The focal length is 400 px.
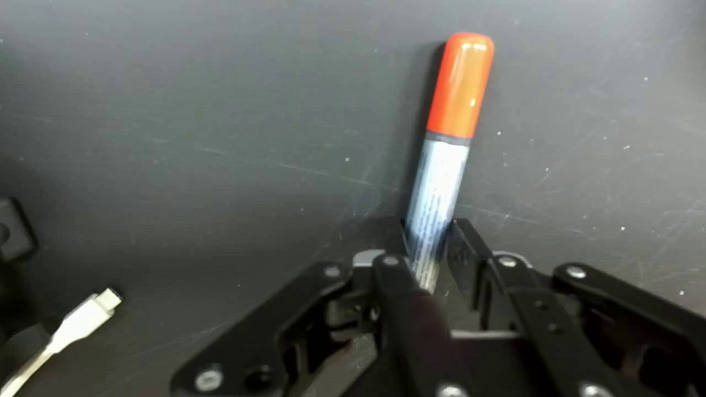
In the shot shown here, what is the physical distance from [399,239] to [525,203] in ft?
0.238

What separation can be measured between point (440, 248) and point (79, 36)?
0.156 metres

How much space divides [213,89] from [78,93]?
0.048 m

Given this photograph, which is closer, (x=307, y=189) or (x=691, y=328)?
(x=691, y=328)

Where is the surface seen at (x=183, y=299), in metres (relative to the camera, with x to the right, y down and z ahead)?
(-0.075, 0.043, 0.178)

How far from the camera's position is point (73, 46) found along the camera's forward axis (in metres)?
0.143

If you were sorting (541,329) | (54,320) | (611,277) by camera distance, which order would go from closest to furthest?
1. (541,329)
2. (611,277)
3. (54,320)

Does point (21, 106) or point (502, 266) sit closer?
point (502, 266)

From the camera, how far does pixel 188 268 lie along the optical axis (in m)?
0.174

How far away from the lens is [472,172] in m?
0.176

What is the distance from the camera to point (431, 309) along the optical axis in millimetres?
96

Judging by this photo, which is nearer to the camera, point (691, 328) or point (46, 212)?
point (691, 328)

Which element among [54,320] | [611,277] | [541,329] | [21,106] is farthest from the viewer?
[54,320]

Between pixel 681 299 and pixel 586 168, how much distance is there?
0.098 m

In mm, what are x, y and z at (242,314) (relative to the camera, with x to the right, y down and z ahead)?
(-51, 51, 183)

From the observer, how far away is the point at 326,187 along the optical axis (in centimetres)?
17.0

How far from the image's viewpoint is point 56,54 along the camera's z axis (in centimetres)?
14.3

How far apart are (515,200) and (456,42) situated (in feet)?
0.252

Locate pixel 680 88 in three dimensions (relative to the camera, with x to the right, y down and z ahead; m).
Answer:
(0.141, -0.049, 0.175)

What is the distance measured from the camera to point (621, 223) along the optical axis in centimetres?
19.3

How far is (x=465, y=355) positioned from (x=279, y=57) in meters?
0.121

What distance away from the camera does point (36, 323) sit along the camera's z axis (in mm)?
161

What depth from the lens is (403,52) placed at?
0.157 meters
